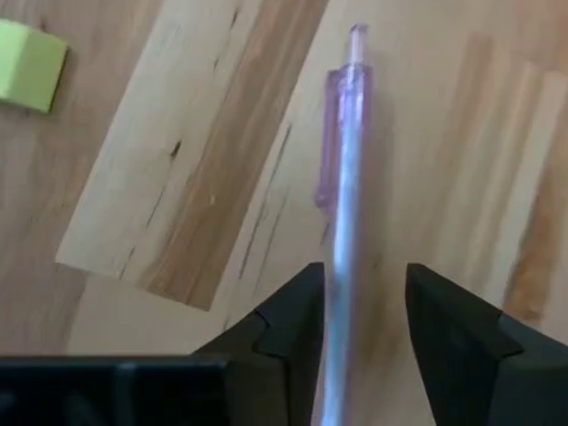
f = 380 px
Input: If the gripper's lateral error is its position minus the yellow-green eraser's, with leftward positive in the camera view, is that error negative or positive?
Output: negative
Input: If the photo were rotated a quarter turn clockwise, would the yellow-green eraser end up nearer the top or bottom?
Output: top
